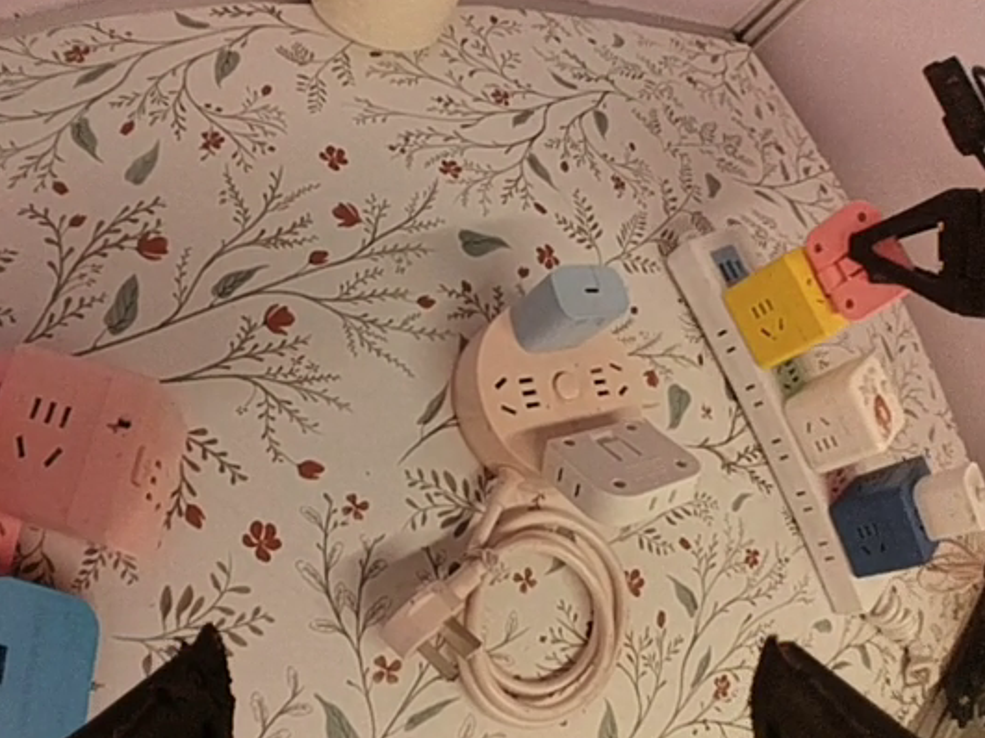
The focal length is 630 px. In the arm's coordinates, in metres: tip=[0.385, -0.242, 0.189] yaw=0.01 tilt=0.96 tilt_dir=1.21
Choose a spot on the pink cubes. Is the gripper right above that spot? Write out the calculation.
Pink cubes: pixel (71, 447)
Going straight down, the gripper lands at: (293, 644)
Gap right in the image ≈ -0.092 m
Gap up in the image ≈ 0.055 m
Image right, in the arm's axes = (cos(yaw), sin(yaw)) = (cos(0.01), sin(0.01)) = (1.000, 0.010)
Image up, in the arm's axes = (-sin(yaw), cos(yaw)) = (-0.010, 1.000)
Move = gap right · image right + gap up · image up = -0.092 · (1.000, 0.010) + 0.055 · (-0.010, 1.000) = (-0.093, 0.054) m
Target = tip + move = (0.385, -0.242) + (-0.093, 0.054) = (0.292, -0.188) m
Distance to move = √((-0.093)² + 0.054²) = 0.108 m
Lined up (within 0.02 m)? 0.108 ≥ 0.02, so no
